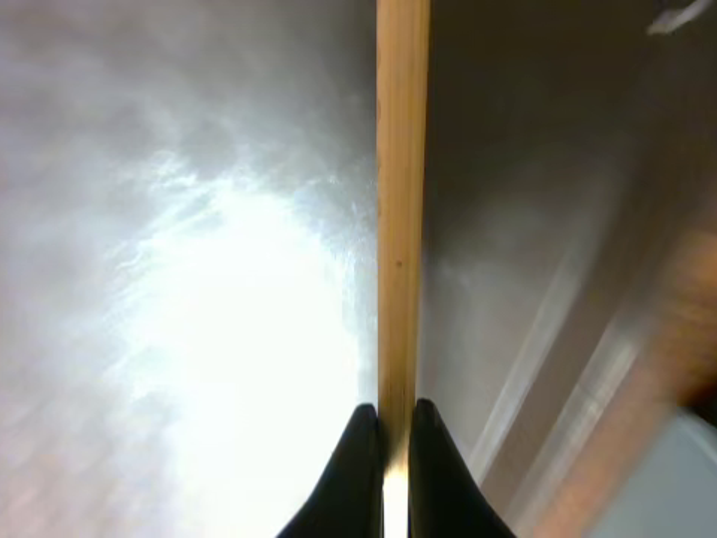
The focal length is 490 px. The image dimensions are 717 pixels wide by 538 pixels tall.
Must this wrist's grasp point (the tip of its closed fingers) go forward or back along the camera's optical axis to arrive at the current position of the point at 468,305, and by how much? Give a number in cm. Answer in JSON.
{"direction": "forward", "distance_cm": 3.6}

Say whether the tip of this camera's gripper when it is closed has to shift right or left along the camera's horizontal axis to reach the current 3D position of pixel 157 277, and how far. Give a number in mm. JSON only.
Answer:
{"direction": "left", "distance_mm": 58}

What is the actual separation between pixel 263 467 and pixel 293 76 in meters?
0.123

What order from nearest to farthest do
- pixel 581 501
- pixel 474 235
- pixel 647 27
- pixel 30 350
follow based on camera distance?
1. pixel 647 27
2. pixel 474 235
3. pixel 30 350
4. pixel 581 501

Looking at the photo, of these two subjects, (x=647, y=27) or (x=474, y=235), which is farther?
(x=474, y=235)

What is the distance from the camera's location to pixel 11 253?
0.128 metres

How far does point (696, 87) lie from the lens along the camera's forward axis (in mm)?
101

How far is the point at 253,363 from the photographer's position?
0.143 m

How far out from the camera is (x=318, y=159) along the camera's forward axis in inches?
4.47

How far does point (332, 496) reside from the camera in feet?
0.207

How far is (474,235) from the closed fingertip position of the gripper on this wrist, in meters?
0.056

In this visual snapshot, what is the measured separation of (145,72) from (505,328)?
108mm

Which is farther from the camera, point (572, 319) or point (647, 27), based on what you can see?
point (572, 319)

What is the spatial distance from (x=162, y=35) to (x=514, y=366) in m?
0.122

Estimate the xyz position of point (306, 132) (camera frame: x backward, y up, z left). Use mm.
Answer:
(-111, 31, 11)

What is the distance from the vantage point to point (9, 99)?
0.110 metres

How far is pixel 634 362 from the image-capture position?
0.138 metres

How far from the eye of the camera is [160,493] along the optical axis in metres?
0.171

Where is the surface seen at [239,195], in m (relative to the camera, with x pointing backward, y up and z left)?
(-0.118, 0.018, 0.028)

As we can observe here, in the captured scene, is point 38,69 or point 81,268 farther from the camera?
point 81,268

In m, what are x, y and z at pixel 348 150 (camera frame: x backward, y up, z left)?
(-0.112, 0.027, 0.002)

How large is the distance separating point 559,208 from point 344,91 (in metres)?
0.058

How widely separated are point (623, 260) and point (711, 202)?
0.079 ft

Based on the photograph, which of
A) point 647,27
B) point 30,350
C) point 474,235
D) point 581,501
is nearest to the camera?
point 647,27

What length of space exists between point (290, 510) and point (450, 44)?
15.7 cm

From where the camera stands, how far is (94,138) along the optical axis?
0.113 metres

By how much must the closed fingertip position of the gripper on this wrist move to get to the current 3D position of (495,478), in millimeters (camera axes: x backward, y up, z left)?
(-65, -36, -41)
